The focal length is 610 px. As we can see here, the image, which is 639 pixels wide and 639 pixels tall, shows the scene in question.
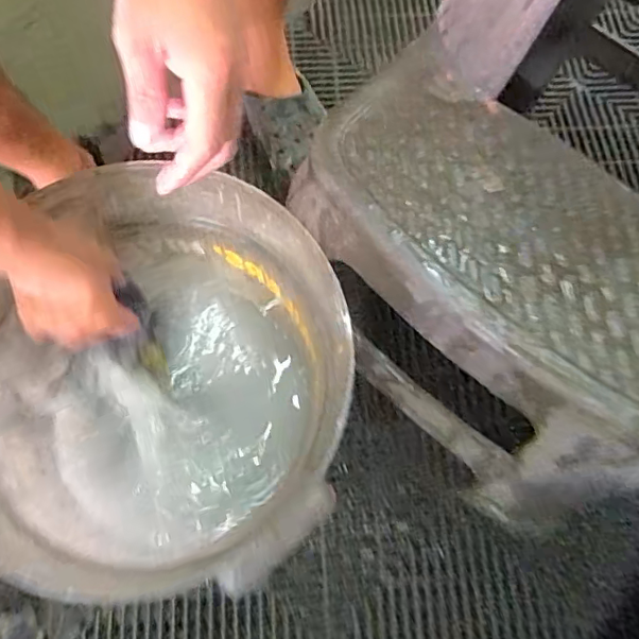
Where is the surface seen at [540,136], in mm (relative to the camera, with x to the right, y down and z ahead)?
(188, -157, 515)

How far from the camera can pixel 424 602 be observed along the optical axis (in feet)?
2.155

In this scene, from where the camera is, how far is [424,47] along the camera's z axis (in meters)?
0.543

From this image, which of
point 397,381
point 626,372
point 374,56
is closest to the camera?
point 626,372

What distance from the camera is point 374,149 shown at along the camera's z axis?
49.5 cm

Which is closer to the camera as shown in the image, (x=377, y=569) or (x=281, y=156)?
(x=377, y=569)

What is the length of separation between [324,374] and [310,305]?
60mm

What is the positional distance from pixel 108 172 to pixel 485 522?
52.5cm

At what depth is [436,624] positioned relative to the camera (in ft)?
2.128

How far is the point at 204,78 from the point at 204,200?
0.194 metres

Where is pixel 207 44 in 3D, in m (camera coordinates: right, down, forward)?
(-0.061, -0.150, 0.314)

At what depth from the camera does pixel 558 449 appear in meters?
0.499

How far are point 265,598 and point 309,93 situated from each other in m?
0.611

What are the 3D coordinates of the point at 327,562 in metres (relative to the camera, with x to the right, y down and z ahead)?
(0.007, 0.254, 0.667)

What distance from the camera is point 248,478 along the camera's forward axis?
24.73 inches

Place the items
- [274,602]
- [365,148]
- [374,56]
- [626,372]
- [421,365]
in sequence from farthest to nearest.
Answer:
[374,56], [421,365], [274,602], [365,148], [626,372]

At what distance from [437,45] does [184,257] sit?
0.312m

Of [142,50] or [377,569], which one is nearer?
[142,50]

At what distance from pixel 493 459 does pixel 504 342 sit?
0.519 ft

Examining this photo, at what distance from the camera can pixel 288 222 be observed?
1.559ft

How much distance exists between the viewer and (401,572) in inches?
26.38

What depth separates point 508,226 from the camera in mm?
480

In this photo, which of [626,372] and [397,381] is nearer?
[626,372]
